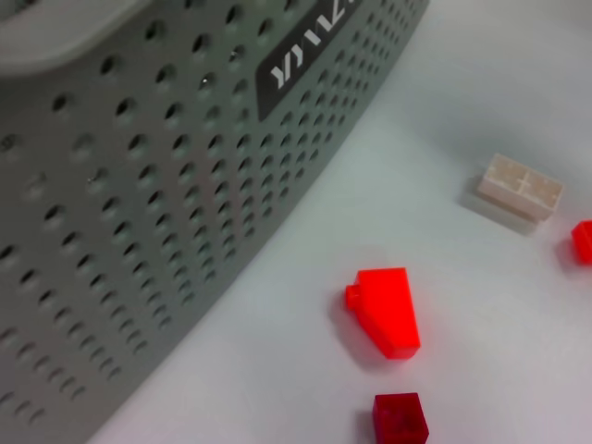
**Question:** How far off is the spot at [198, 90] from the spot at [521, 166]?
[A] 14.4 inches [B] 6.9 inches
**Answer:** B

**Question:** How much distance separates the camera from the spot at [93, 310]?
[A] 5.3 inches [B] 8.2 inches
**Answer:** A

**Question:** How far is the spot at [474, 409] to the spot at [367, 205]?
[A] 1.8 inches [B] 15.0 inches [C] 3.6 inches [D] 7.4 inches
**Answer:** C

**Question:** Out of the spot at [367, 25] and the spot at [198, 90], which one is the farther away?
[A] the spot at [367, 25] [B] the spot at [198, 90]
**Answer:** A

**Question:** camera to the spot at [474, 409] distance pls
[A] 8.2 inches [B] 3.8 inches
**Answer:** A

